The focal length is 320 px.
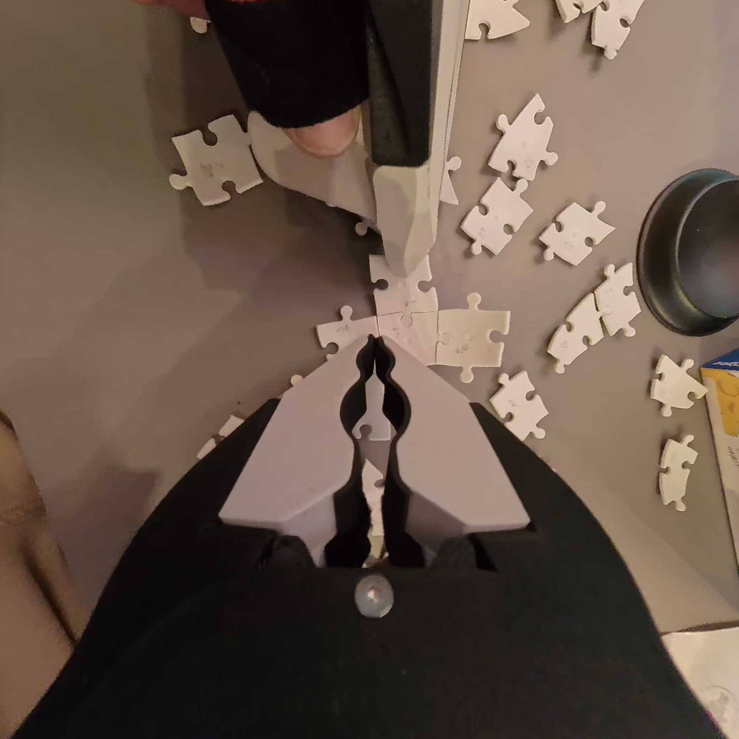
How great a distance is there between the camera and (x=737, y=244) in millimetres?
173

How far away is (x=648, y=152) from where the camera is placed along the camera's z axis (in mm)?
172

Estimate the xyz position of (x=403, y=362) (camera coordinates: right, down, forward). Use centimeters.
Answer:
(1.2, -0.2, 11.4)

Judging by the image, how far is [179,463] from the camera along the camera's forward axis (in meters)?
0.146

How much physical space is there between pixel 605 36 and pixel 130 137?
222 millimetres

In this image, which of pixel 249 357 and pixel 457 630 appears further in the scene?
pixel 249 357

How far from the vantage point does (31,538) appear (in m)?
0.153

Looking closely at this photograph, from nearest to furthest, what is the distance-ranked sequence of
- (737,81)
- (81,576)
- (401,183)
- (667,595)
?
(401,183)
(81,576)
(737,81)
(667,595)

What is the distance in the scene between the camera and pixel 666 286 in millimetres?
173

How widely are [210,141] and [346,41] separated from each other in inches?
3.73

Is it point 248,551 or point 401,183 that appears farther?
point 401,183

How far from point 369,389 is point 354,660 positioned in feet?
0.390

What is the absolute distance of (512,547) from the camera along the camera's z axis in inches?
2.33

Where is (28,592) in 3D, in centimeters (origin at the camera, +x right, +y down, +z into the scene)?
(-15.7, 10.3, 15.0)

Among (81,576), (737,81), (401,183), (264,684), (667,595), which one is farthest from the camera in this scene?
(667,595)

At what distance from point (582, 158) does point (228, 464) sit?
8.35 inches

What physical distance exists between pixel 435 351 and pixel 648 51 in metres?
0.189

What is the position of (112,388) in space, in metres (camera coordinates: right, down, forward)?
(-0.108, 0.008, 0.138)

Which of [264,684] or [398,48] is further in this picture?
[398,48]

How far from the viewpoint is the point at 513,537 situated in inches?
2.41

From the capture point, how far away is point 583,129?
6.47 inches

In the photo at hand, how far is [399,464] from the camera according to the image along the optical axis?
0.075 m

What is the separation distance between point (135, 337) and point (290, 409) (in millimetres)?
92
